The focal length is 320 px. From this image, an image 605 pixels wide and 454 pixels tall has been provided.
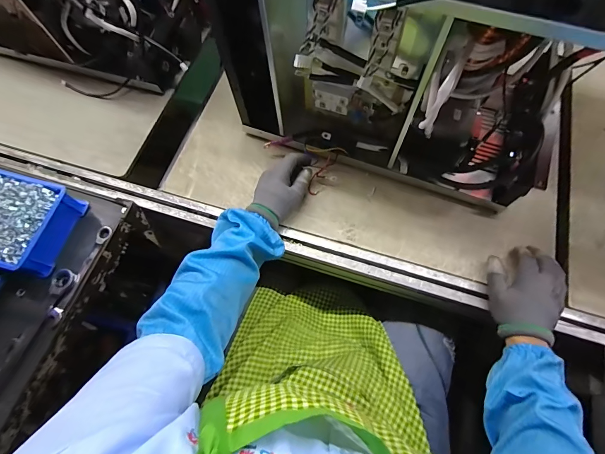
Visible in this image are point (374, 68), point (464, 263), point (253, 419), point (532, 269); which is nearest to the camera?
point (253, 419)

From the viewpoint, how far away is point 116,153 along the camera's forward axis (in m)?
0.668

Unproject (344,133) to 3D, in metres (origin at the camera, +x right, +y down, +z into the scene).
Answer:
(0.077, -0.171, 0.584)

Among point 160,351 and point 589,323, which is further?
point 589,323

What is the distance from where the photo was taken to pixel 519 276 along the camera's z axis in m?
0.485

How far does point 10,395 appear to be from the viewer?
47.2 centimetres

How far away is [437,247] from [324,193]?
8.52 inches

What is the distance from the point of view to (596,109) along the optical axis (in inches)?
25.49

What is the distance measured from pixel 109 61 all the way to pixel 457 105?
2.221 feet

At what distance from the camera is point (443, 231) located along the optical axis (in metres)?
0.555

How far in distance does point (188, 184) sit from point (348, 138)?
312 mm

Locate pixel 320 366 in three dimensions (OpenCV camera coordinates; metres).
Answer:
(0.029, 0.223, 0.511)

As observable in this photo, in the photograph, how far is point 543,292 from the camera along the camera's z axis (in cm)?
46.2

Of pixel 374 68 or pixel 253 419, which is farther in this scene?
pixel 374 68

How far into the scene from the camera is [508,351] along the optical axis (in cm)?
45.4

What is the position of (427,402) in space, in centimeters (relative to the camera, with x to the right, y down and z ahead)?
(21.1, 29.7, 54.0)

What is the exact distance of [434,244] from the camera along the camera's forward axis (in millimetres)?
546

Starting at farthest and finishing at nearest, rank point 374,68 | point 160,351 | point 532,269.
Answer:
point 532,269 > point 374,68 > point 160,351

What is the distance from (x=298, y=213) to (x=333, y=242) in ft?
0.269

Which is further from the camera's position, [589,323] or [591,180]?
[591,180]

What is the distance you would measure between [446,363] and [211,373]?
43.2 centimetres

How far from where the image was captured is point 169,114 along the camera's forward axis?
71.2 cm

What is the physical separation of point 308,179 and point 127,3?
16.49 inches
